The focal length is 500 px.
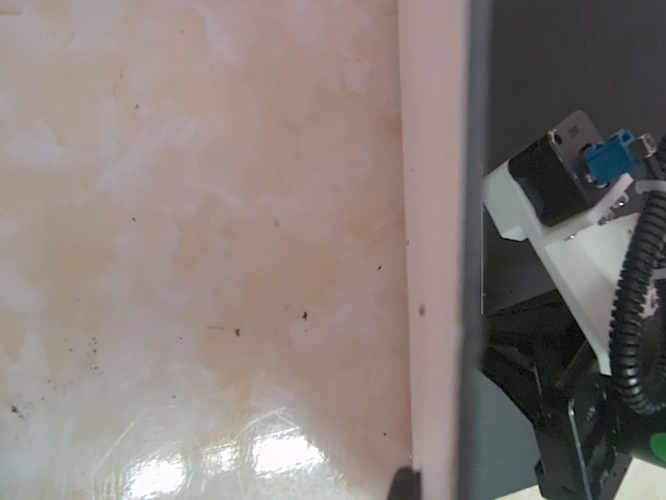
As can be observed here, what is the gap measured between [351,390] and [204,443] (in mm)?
77

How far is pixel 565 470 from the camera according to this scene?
0.649 feet

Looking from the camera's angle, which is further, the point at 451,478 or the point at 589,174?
the point at 589,174

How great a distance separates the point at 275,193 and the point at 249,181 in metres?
0.014

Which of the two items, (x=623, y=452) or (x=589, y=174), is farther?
(x=623, y=452)

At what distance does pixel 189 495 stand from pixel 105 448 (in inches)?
1.82

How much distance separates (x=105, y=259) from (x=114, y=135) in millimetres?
53

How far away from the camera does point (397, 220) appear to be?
27.7 centimetres

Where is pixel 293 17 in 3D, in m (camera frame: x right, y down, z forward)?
(-0.018, -0.109, 0.250)

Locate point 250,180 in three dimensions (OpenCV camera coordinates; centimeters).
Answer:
(-3.8, -3.3, 25.9)

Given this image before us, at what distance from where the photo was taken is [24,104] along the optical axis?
236mm

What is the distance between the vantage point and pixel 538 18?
0.276 meters

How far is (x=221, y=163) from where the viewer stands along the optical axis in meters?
0.255

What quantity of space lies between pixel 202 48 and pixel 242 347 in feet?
0.452

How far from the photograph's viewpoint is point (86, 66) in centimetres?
23.8

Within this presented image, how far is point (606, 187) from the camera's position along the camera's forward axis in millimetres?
175

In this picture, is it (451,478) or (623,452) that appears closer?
(451,478)

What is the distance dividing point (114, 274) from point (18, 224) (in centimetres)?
4.1

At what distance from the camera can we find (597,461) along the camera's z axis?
194 mm

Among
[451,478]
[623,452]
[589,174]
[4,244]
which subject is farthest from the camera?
[4,244]

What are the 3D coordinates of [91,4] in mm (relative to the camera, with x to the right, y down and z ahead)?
(-102, -101, 234)

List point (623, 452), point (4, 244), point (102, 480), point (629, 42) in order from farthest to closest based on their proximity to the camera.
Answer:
point (629, 42) > point (102, 480) > point (4, 244) > point (623, 452)

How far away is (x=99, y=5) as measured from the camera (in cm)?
23.5
